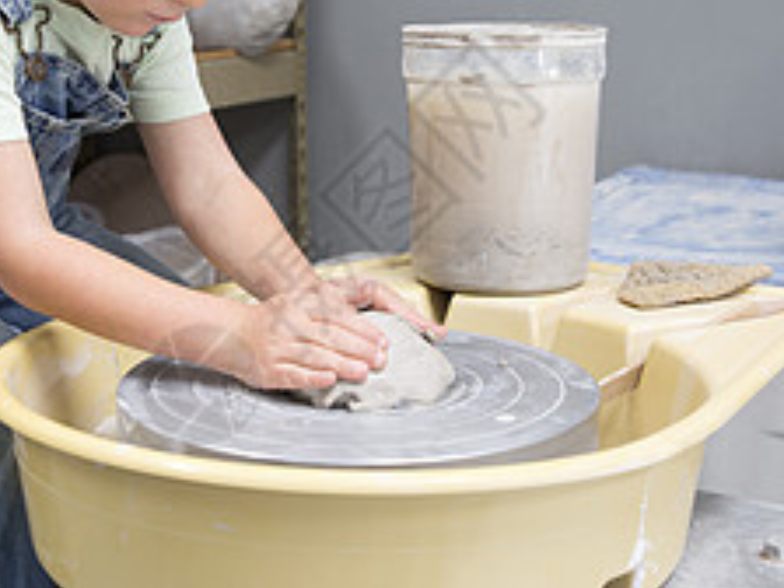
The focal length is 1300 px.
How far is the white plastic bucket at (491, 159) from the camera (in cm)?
105.8
